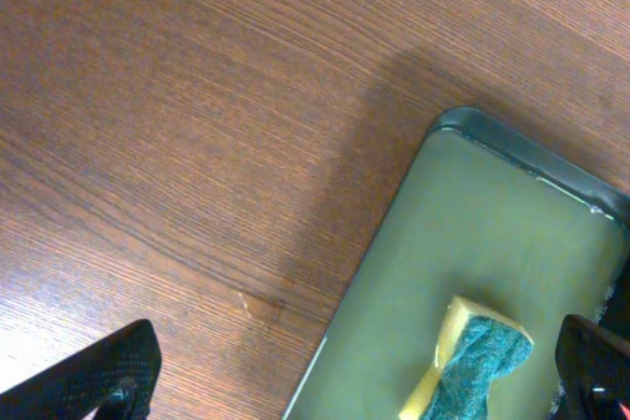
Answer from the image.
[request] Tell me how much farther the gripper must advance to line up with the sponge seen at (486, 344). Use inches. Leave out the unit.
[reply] 4.6
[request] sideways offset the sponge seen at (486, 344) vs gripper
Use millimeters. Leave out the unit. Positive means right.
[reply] +79
